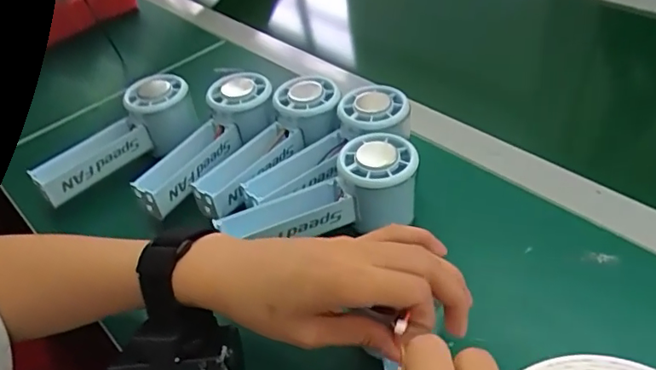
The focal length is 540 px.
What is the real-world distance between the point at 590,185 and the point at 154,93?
14.66 inches

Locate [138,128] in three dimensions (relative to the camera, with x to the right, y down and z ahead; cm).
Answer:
(-16.7, -5.0, 47.6)

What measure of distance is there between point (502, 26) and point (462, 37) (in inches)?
4.13

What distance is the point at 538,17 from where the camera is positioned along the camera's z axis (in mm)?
777

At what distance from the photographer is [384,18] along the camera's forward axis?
1061 millimetres

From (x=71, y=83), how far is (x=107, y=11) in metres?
0.117

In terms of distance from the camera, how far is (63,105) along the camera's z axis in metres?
0.703

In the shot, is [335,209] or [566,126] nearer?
[335,209]

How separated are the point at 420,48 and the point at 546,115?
0.273 m

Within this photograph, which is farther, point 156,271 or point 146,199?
point 146,199

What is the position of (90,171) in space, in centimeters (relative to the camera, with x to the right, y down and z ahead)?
(-20.0, -1.1, 45.4)

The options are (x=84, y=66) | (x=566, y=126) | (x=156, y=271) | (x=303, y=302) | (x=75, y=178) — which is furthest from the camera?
(x=566, y=126)

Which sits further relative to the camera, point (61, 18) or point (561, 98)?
point (561, 98)

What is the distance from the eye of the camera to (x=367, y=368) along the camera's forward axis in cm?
32.4

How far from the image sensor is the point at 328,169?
417mm

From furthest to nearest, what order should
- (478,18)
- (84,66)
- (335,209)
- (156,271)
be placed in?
(478,18), (84,66), (335,209), (156,271)

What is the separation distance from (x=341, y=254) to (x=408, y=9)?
824 mm

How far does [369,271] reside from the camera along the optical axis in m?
0.259

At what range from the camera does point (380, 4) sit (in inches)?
40.55

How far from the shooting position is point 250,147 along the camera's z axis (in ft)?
1.492

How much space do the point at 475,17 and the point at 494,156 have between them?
1.656 feet

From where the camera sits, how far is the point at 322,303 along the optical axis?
25.5 centimetres

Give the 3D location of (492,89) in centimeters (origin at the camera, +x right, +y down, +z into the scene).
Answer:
(31.9, -18.4, 104.4)
